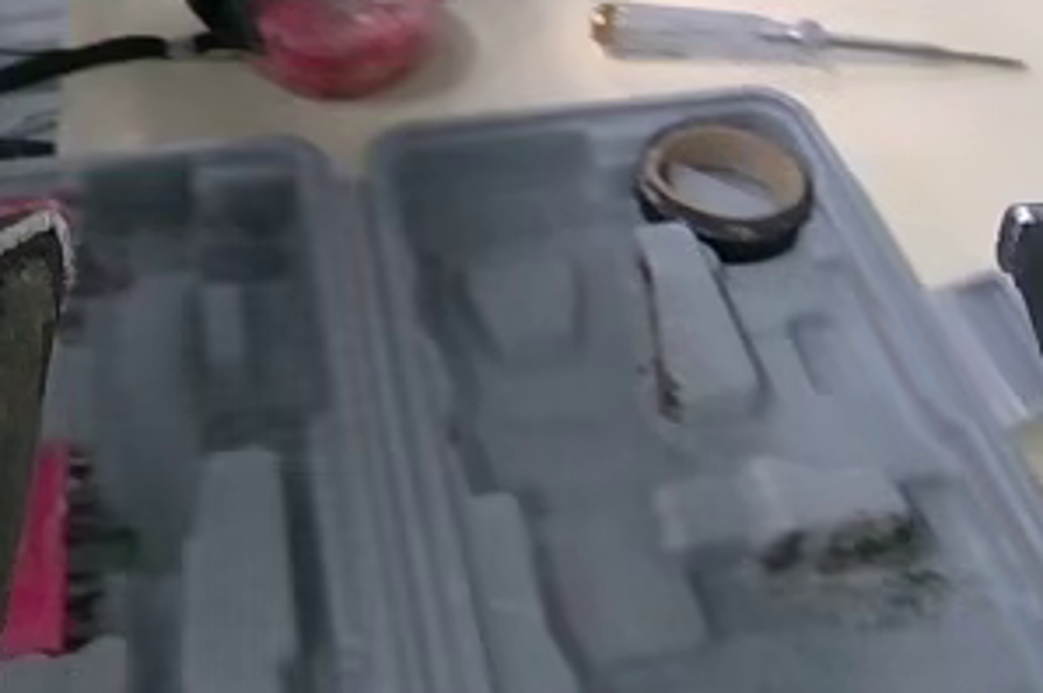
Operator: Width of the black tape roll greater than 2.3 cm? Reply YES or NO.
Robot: YES
